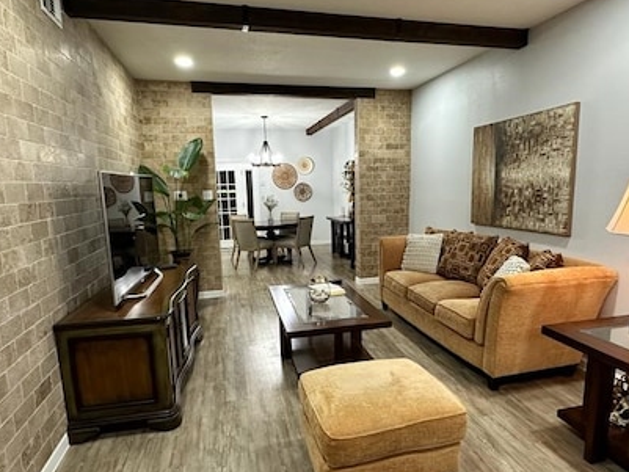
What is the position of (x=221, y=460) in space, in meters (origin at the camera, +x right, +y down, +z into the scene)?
(-0.48, 1.17, 2.09)

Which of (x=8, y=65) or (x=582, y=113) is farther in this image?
(x=582, y=113)

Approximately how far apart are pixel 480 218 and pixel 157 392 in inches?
128

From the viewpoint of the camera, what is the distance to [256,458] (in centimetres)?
209

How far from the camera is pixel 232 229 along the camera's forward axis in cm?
709

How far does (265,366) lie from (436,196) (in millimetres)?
3024

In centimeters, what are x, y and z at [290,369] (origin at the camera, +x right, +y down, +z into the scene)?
(-17, 104, 311)

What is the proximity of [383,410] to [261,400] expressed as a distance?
4.13 ft

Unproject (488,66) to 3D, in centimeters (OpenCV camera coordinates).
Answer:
(171, -164, 398)

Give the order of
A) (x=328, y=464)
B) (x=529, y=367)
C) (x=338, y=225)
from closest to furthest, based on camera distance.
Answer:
(x=328, y=464) < (x=529, y=367) < (x=338, y=225)

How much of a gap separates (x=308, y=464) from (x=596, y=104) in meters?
3.00

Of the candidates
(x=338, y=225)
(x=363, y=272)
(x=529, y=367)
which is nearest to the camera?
(x=529, y=367)

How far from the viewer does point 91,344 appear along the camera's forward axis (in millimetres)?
2252

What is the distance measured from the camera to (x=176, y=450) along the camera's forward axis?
7.16 feet

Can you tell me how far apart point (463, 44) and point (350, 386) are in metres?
2.99

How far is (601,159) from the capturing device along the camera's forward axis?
2.78 m

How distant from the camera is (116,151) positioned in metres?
3.81

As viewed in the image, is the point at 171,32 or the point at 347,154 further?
the point at 347,154

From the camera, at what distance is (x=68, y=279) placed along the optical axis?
2450 millimetres

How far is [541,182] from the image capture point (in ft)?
10.7

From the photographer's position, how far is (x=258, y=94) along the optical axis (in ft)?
17.1

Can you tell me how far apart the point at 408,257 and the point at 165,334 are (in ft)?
8.75

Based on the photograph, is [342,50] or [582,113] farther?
[342,50]
